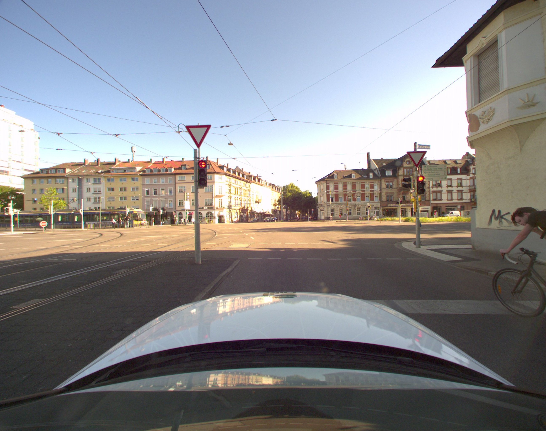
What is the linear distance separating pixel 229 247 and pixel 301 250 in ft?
10.9

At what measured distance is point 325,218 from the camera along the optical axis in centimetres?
5734

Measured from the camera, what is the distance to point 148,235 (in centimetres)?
1705

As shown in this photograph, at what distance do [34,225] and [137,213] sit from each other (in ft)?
58.6

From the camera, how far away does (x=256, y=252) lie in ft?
26.8

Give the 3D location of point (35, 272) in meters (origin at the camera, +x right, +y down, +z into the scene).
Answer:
(-6.38, 1.53, 5.41)

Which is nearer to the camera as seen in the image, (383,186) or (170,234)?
(170,234)

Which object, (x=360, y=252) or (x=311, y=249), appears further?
(x=311, y=249)

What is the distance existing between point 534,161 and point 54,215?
186ft

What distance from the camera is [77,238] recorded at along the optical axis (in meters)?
15.9

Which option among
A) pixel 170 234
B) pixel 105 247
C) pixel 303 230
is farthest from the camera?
pixel 303 230

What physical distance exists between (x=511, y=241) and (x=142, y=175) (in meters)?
70.3

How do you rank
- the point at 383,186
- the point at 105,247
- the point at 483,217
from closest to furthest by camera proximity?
1. the point at 483,217
2. the point at 105,247
3. the point at 383,186

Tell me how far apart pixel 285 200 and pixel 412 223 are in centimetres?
4511

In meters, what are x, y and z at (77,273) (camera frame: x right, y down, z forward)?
(-5.31, 1.55, 5.44)

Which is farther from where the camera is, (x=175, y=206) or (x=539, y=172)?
(x=175, y=206)

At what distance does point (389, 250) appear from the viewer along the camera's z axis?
335 inches

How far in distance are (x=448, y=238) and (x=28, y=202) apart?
3707 inches

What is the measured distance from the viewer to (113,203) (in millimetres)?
58465

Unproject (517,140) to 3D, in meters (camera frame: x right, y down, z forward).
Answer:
(7.22, -2.20, 6.12)

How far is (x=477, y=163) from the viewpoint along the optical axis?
7.48m

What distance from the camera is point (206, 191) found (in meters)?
58.2

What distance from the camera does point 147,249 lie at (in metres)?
9.18
